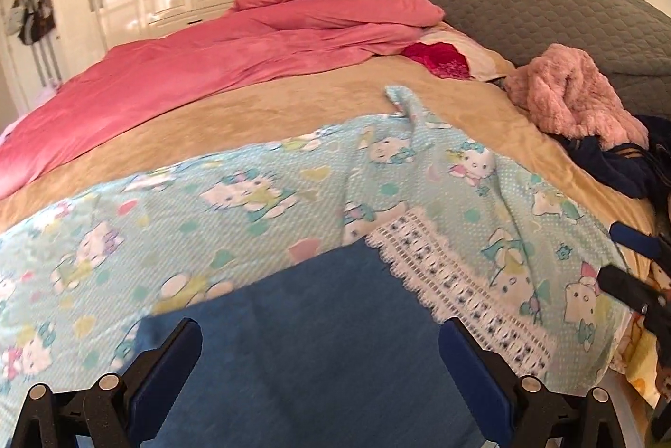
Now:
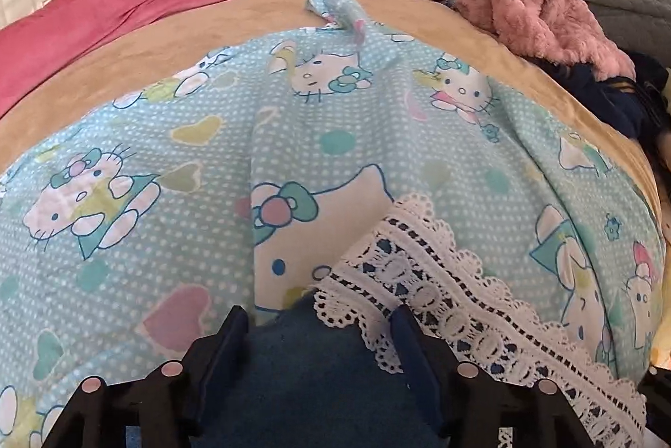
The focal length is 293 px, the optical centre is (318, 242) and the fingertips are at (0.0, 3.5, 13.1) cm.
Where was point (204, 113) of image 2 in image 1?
[320, 164]
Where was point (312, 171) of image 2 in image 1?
[375, 201]
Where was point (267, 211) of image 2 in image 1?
[351, 213]
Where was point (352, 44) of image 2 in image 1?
[408, 131]
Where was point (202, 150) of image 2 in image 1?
[320, 184]
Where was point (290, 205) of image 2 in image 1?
[363, 212]
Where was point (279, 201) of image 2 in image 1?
[357, 210]
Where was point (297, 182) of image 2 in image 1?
[367, 204]
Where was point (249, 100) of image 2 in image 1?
[346, 161]
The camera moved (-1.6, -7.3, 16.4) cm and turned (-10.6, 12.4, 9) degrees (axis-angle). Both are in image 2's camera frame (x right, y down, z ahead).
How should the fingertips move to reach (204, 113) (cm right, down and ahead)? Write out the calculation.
Match in image 1: (320, 164)
Lens distortion: too large to triangulate
Depth by eye ≈ 18.7 cm
Right of the camera ≈ -8.3 cm
Down from the camera ≈ -9.4 cm
Offset = (right, down, depth) − fingertips = (-8.3, -9.4, 18.7) − (0.0, 3.5, 13.1) = (-8.3, -12.9, 5.6) cm
If I closed now, would that point be between the fingertips? no
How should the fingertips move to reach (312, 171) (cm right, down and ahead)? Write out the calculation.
Match in image 1: (375, 201)
Lens distortion: small
Corrected for the turn = (375, 201) rotated by (10.6, -12.4, -9) degrees = (300, 141)
Parallax in y = 141 − 171 = -30 px
Pixels from centre = 141 − 242 = -101 px
Depth = (focal length × move down − pixels from centre × move ahead) ÷ parallax = (293 × (-7.3) − (-101) × 16.4) ÷ (-30) = (-2138.9 − (-1656.4)) ÷ (-30) = -482.5 ÷ (-30) = 16.1 cm
Right of the camera = (x − centre x) × depth ÷ focal length = (312 − 318) × 16.1 ÷ 293 = -0.3 cm
Down from the camera = (y − centre y) × depth ÷ focal length = (171 − 242) × 16.1 ÷ 293 = -3.9 cm
Offset = (right, down, depth) − fingertips = (-0.3, -3.9, 16.1) − (0.0, 3.5, 13.1) = (-0.3, -7.4, 3.0) cm
If I closed now, would that point be between the fingertips? no
